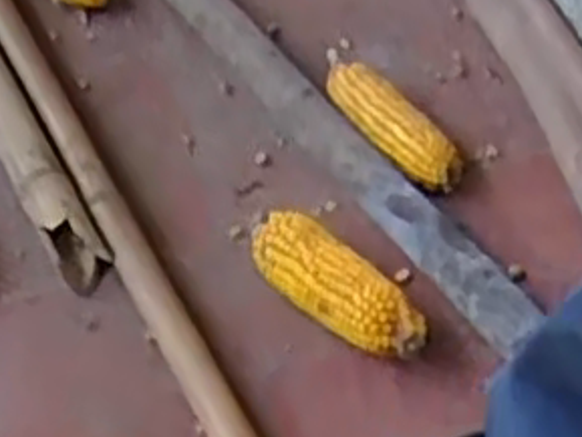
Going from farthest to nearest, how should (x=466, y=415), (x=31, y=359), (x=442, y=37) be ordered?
(x=442, y=37) → (x=31, y=359) → (x=466, y=415)

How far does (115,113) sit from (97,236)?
0.166 m

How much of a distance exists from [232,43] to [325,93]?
0.122 meters

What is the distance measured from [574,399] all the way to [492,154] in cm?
77.2

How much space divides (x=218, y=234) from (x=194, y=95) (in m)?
0.161

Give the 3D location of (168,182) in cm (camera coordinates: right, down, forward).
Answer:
(-10.6, -3.1, 111.3)

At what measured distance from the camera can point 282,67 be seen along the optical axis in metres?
1.115

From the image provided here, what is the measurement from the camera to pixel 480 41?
1.128 metres

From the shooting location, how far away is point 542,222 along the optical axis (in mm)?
1021

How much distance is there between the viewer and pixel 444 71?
1.145 metres

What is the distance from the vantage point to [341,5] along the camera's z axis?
1.254 meters

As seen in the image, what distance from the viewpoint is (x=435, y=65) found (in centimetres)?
115.3

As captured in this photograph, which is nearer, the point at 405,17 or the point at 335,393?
the point at 335,393

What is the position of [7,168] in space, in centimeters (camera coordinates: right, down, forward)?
(-24.4, -4.3, 110.3)

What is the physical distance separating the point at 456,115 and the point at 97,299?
0.343m

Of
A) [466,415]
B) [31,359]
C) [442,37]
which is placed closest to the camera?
[466,415]

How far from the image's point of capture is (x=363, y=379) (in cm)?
92.4

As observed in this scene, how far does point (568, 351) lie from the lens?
30.2 cm

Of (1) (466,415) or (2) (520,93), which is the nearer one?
(1) (466,415)

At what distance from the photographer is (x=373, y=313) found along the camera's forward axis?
92.6cm

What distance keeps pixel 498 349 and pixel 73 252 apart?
347 millimetres

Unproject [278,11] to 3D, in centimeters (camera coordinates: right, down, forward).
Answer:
(-1.2, -20.4, 126.1)

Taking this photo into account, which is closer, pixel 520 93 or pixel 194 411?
pixel 194 411
